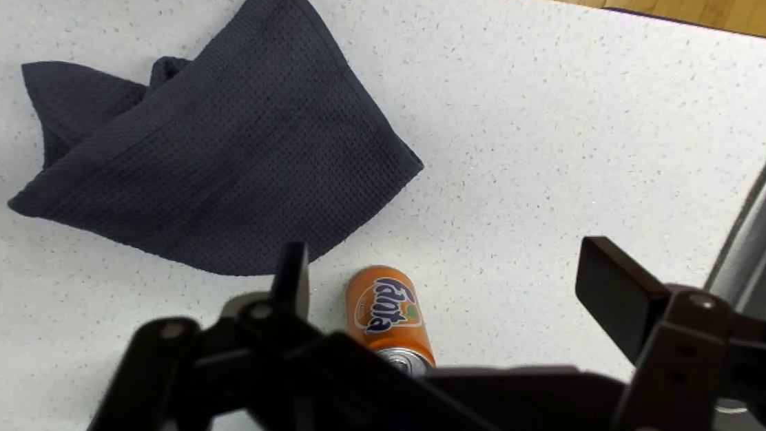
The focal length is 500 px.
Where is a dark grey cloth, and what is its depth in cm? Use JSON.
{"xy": [242, 158], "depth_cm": 32.4}
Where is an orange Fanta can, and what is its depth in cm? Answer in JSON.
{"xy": [386, 319], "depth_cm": 34.0}
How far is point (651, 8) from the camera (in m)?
1.215
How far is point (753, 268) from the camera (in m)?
0.421
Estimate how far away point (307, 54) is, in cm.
31.9
